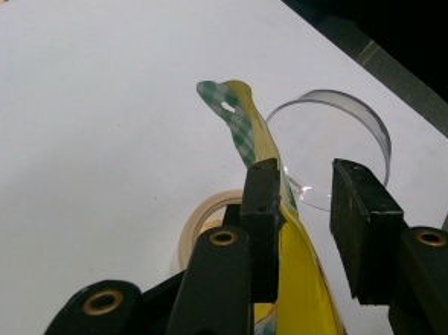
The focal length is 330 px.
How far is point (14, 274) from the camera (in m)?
0.245
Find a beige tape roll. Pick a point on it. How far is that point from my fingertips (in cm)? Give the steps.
Where the fingertips would meet: at (302, 188), depth ≈ 11.2 cm
Beige tape roll: at (206, 216), depth ≈ 21.5 cm
Forward = object depth - fingertip depth = 21.5 - 11.2 = 10.3 cm
Right of the fingertips ≈ -5.3 cm
Down from the fingertips ≈ 2.0 cm
Distance = sqrt(forward^2 + right^2 + down^2) = sqrt(10.3^2 + (-5.3)^2 + 2.0^2) = 11.8 cm
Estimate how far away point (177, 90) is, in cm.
34.6
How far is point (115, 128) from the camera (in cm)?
31.0
